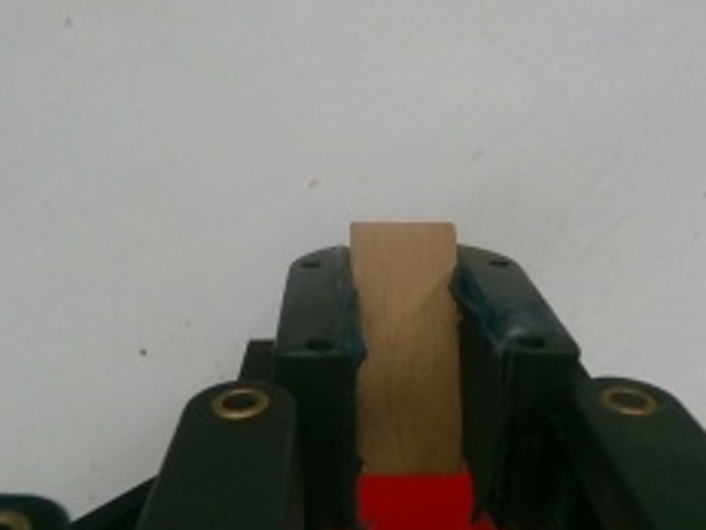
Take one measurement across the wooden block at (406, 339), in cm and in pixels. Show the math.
Actual size ≈ 3.9 cm
Opposite edges: (402, 225), (411, 474)
Size in pixels = √((411 − 402)² + (474 − 225)²) = 249 px
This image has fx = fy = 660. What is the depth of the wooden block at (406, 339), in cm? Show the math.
Depth = focal length × actual size ÷ size in pixels = 660 × 3.9 ÷ 249 = 10.3 cm
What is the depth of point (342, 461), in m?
0.085
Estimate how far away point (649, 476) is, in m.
0.066
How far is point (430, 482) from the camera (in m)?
0.168
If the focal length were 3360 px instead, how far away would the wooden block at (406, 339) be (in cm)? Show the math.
Depth = focal length × actual size ÷ size in pixels = 3360 × 3.9 ÷ 249 = 52.6 cm
